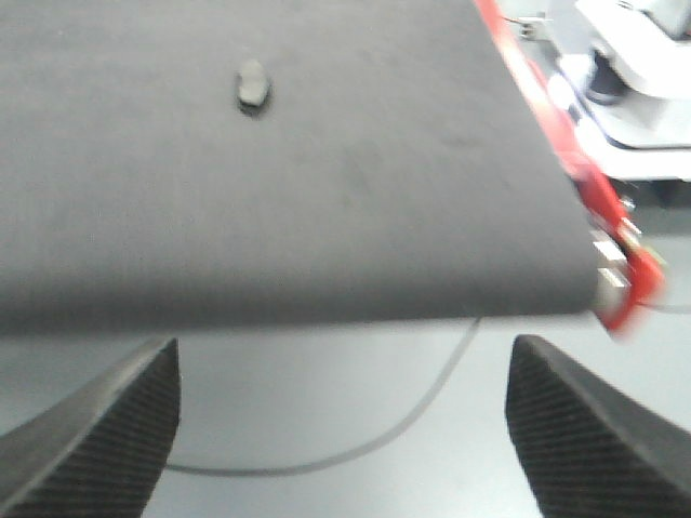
the point at (449, 398) further than 800mm from cam
(Y/N) -> Y.
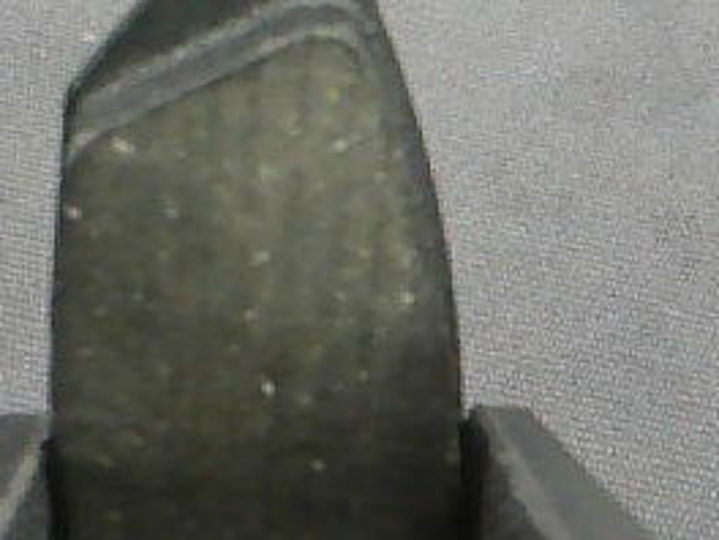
the point at (208, 200) further than 80mm from cam
(Y/N) -> Y.
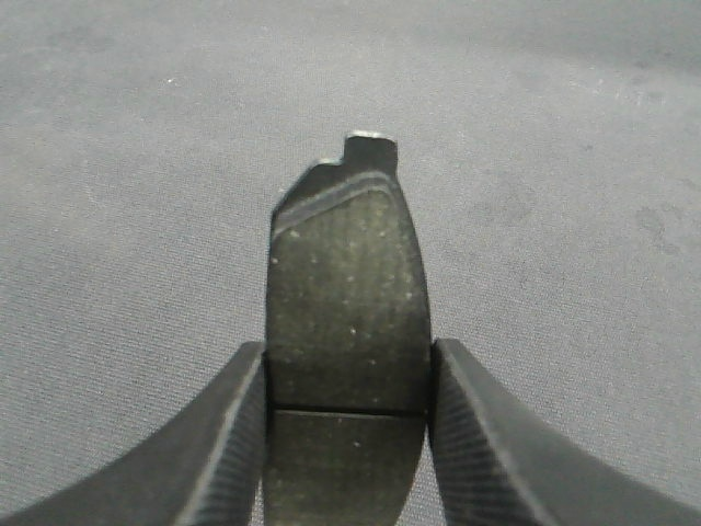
the point at (525, 346) further than 200mm from cam
(Y/N) -> Y.
